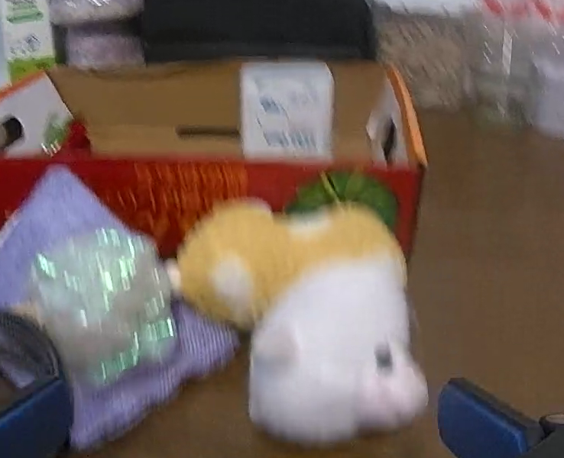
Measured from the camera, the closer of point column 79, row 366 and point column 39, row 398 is point column 39, row 398.
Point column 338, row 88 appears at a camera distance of 49 centimetres.
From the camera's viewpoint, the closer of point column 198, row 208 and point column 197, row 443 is point column 197, row 443.
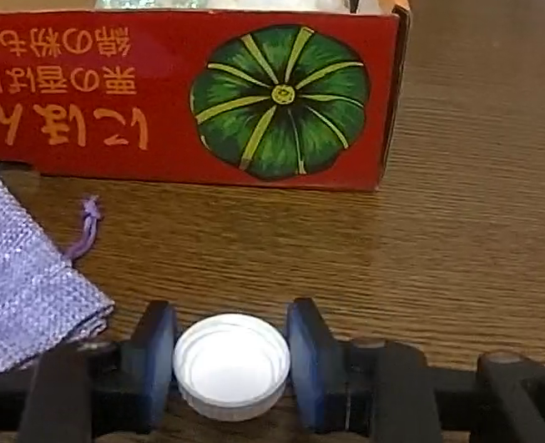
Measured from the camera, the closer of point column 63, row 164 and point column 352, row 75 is point column 352, row 75.
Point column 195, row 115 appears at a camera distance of 21 centimetres.
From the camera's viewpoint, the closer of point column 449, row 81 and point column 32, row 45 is point column 32, row 45.
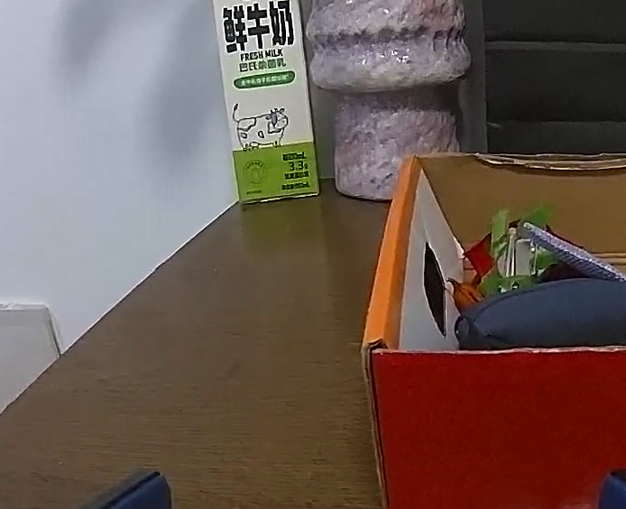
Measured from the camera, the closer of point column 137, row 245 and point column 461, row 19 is point column 461, row 19.
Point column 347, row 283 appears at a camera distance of 41 centimetres.
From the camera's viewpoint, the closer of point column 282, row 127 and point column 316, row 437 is point column 316, row 437.
